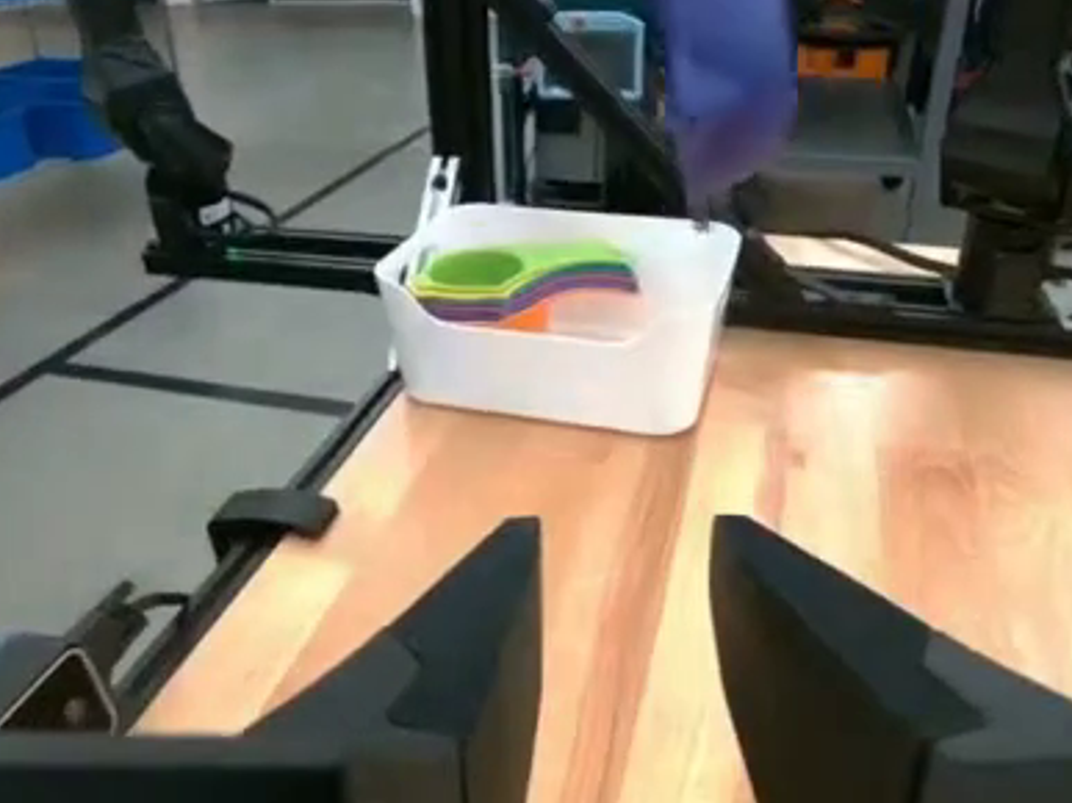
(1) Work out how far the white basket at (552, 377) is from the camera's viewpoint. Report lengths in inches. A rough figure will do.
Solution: about 19 in
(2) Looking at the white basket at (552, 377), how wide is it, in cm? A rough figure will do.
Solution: about 19 cm
